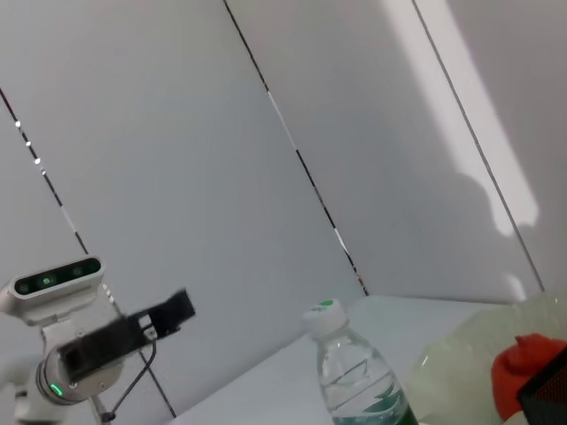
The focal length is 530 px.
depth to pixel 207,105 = 0.937 m.
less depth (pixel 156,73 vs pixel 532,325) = Pixel 532,325.
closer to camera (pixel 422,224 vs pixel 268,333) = Pixel 422,224.
